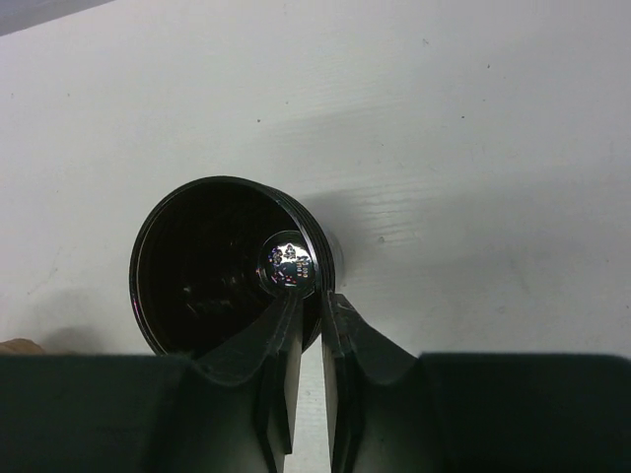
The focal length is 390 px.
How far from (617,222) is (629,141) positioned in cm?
4.7

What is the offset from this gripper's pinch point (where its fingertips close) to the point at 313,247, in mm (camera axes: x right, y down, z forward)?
(3, -14, 0)

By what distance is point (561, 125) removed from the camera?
0.229m

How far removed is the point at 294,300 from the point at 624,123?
223 millimetres

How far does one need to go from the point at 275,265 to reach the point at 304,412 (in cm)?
11.4

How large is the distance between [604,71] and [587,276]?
120mm

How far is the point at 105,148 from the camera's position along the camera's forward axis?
1.029 feet

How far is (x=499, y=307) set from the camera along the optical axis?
239 mm

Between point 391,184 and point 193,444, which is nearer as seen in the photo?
point 193,444

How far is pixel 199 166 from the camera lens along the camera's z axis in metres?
0.291

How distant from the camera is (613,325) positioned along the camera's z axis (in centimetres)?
22.3

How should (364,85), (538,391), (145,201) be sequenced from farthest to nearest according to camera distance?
(145,201) → (364,85) → (538,391)

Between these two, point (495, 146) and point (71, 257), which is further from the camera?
point (71, 257)

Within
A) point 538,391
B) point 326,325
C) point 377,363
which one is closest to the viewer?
point 538,391

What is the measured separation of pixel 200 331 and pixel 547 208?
0.210 metres

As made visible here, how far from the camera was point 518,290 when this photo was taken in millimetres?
236

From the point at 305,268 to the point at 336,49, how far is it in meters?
0.151

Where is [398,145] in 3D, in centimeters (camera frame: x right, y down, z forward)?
(5.6, -5.9, 25.4)

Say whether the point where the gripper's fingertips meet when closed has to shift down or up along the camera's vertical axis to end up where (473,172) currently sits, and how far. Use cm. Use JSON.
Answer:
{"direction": "up", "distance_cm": 5.8}

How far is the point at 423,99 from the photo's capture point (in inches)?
9.82

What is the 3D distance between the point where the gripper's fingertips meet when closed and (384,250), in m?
0.119

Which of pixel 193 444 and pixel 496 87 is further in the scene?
pixel 496 87

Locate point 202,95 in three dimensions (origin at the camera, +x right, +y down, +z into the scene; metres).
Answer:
(-0.083, -0.105, 0.291)

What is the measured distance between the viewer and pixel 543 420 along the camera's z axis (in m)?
0.030

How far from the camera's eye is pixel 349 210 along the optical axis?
0.263 metres

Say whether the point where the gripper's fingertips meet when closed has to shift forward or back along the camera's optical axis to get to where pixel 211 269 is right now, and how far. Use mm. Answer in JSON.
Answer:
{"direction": "forward", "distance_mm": 57}

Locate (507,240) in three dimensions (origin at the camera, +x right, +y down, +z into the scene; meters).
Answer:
(0.119, 0.004, 0.237)
